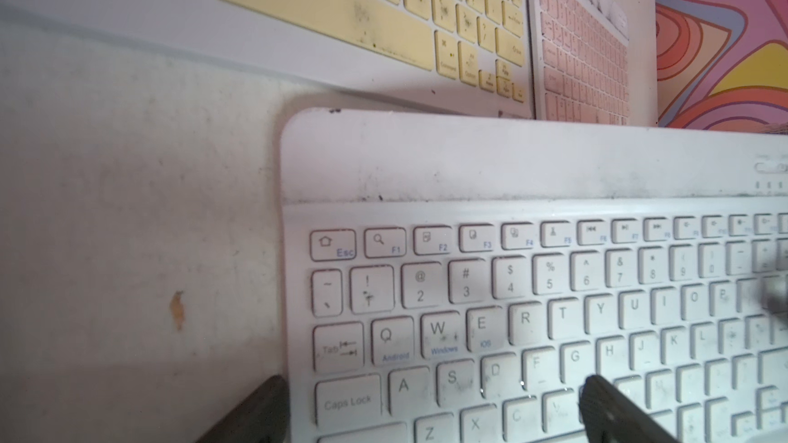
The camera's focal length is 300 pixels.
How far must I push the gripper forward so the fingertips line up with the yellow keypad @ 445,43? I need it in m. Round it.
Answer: around 0.10 m
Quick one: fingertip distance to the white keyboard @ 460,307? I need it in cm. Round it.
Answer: around 3 cm
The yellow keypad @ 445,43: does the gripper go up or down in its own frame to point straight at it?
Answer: up
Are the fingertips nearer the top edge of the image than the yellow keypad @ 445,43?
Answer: no
